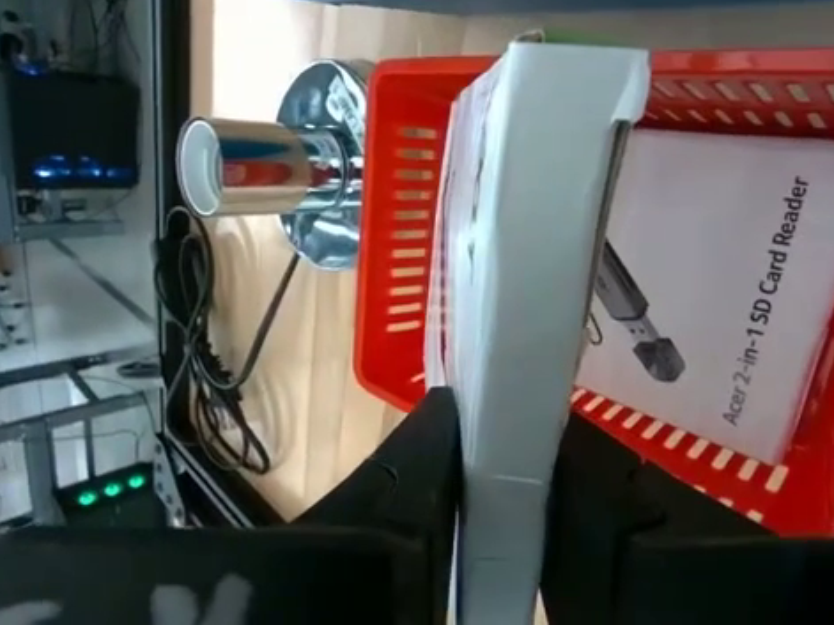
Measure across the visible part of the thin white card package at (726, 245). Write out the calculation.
Real size ≈ 8.4 cm
Endpoints: (660, 418), (767, 139)
Size in pixels = √((767 − 660)² + (418 − 139)²) = 299 px
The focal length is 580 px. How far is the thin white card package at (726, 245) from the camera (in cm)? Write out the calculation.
Distance from the camera = focal length × real size / size in pixels = 580 × 8.4 / 299 = 16.3 cm
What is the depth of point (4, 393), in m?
3.104
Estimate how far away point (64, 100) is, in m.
2.383
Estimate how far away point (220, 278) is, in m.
0.405
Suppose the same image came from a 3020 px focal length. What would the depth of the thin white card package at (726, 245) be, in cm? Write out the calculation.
Distance from the camera = focal length × real size / size in pixels = 3020 × 8.4 / 299 = 84.8 cm
